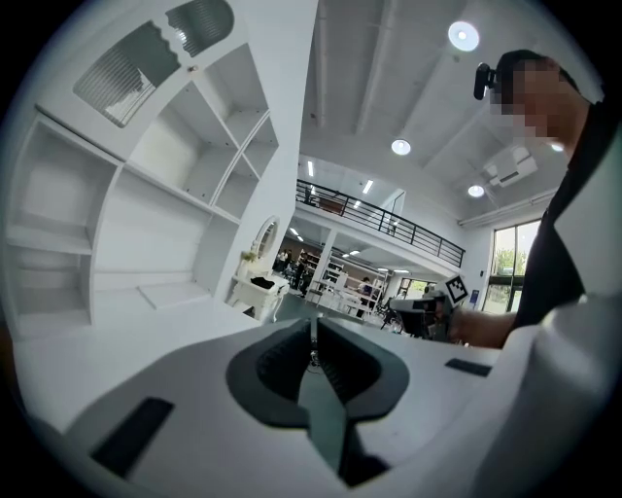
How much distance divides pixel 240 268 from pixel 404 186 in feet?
19.265

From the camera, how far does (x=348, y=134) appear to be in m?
4.253

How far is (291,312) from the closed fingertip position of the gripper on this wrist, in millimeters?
3444

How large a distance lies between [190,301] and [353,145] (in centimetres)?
579.1

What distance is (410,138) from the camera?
3.533 m

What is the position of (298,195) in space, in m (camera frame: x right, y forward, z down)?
(-0.424, 4.699, -1.775)

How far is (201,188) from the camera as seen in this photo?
57.1 cm

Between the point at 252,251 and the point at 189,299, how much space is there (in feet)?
3.413

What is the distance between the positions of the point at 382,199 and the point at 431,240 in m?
2.528

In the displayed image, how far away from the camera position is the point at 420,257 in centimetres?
435.9

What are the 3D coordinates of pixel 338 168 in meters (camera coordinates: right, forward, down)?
(1.016, 5.087, -3.001)

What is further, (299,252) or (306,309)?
(299,252)

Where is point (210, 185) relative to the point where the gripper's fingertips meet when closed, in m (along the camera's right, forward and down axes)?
(-0.475, 0.460, -0.345)

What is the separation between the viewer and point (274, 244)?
7.583ft

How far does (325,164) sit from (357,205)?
6.561 feet

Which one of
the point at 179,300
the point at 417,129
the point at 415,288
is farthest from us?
the point at 415,288

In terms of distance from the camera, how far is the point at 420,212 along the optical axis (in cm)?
497.6

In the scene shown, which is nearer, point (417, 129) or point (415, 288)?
point (417, 129)

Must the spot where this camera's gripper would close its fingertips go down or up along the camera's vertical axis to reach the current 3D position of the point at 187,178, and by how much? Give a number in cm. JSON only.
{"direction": "up", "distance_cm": 41.4}

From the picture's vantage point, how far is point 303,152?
4.752 metres

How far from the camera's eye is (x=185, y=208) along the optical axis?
0.649 metres

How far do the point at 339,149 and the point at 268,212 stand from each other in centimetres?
440.7

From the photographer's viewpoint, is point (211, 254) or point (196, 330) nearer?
point (196, 330)

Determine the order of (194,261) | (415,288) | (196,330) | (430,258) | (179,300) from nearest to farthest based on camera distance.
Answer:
(196,330)
(179,300)
(194,261)
(430,258)
(415,288)

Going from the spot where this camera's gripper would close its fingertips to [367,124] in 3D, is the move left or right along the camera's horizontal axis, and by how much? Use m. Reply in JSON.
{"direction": "right", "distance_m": 1.796}

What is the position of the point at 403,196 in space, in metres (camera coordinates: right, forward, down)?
(3.609, 5.045, -2.021)

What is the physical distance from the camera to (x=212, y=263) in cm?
84.2
